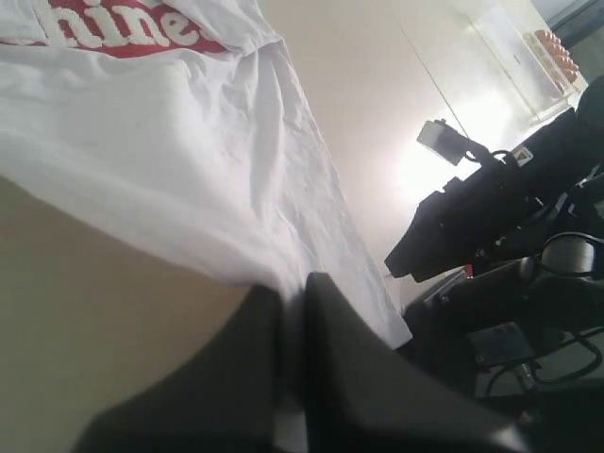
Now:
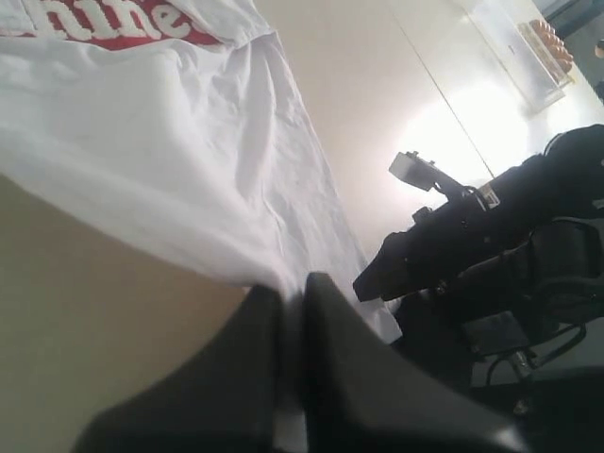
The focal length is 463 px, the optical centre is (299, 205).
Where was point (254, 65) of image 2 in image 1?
[262, 73]
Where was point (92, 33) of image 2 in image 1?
[103, 41]
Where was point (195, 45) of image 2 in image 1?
[203, 54]
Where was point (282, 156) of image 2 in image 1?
[288, 163]
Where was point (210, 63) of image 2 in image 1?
[219, 72]
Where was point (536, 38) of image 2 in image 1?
[541, 47]
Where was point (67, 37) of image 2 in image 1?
[77, 45]
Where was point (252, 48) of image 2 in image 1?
[259, 56]
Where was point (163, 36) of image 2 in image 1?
[172, 44]
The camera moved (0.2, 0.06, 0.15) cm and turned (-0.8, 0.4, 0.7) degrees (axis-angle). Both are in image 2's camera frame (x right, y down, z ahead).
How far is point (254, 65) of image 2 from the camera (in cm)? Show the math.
In image 1: (262, 73)
Lens distortion: small
Corrected for the turn = (262, 73) rotated by (0.8, -0.4, -0.7) degrees = (257, 66)
Disparity in x = 257 - 254 = 3 px, too small to triangulate
Depth ≈ 51.9 cm
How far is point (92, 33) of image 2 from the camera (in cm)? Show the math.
In image 1: (103, 41)
Lens distortion: small
Corrected for the turn = (103, 41) rotated by (0.8, -0.4, -0.7) degrees = (96, 36)
Disparity in x = 96 - 92 = 4 px, too small to triangulate
Depth ≈ 40.5 cm
